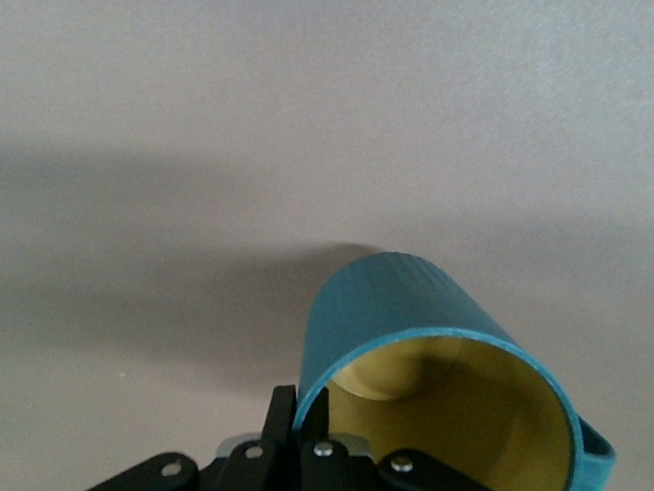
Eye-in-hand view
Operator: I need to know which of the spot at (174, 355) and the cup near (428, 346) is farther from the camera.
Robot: The spot at (174, 355)
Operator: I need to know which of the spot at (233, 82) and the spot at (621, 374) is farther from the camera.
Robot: The spot at (621, 374)
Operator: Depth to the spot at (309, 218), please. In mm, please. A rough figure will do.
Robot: ~244mm
